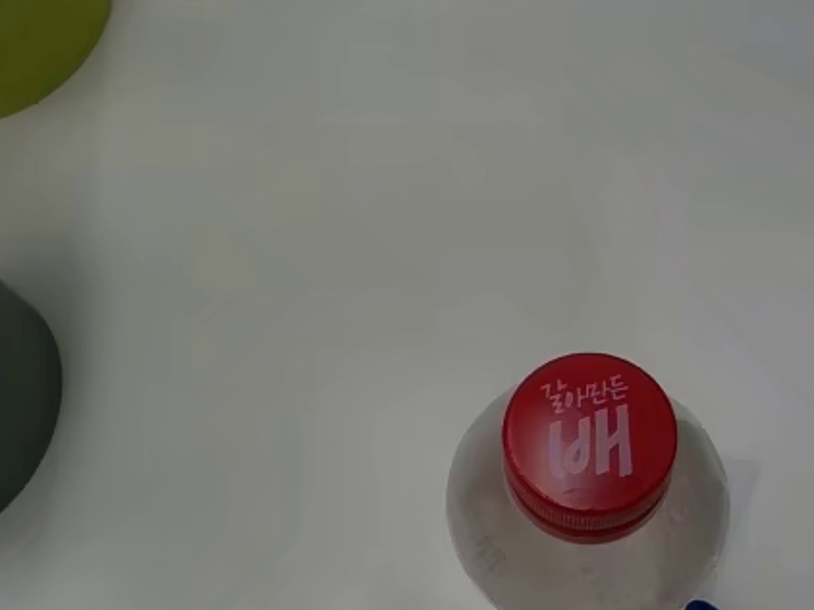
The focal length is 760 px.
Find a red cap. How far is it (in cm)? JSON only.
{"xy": [577, 444], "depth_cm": 12.9}
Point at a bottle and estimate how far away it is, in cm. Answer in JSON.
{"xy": [587, 497], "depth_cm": 12.6}
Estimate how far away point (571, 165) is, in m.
0.378
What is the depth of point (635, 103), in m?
0.380
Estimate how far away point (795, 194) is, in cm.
34.9
